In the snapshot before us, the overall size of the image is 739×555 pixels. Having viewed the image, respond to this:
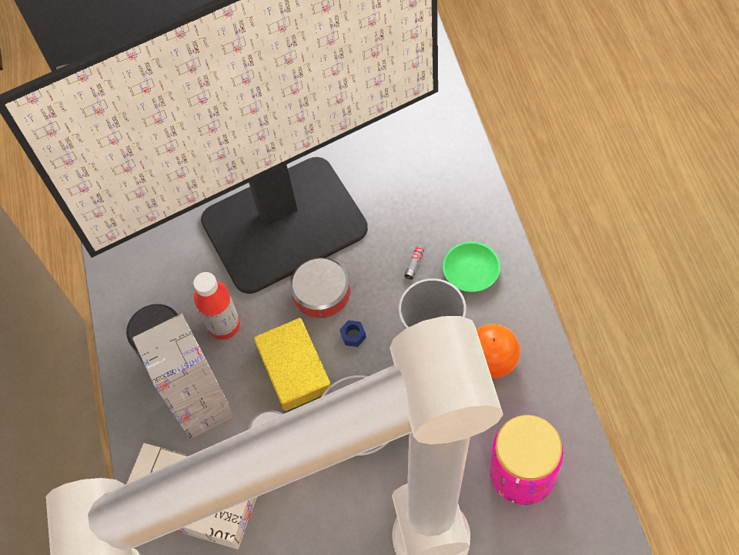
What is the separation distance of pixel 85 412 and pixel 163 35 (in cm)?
135.6

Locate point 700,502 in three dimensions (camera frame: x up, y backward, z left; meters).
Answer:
(-0.487, -2.180, -0.719)

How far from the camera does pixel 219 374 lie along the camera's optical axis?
4.671 feet

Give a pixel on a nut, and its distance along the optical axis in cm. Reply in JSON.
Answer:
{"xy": [349, 327], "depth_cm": 143.3}

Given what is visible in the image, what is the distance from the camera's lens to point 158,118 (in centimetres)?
120.7

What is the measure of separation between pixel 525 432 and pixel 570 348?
21.3 centimetres

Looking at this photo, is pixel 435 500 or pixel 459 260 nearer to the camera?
pixel 435 500

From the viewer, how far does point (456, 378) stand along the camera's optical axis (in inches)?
31.27

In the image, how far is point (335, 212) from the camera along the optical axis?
5.011 ft

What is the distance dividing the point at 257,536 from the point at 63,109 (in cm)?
59.1

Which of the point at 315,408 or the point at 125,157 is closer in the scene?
the point at 315,408

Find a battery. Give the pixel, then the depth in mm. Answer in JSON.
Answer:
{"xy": [413, 263], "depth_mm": 1472}

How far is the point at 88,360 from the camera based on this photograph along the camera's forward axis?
2.425 metres

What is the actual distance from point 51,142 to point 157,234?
40.3 cm

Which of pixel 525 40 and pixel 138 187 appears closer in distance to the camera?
pixel 138 187

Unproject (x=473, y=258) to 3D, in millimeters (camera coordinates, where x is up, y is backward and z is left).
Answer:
(28, -1480, -154)

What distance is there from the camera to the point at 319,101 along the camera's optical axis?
4.373 feet

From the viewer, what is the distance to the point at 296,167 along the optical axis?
61.87 inches

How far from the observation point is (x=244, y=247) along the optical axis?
1.508 m
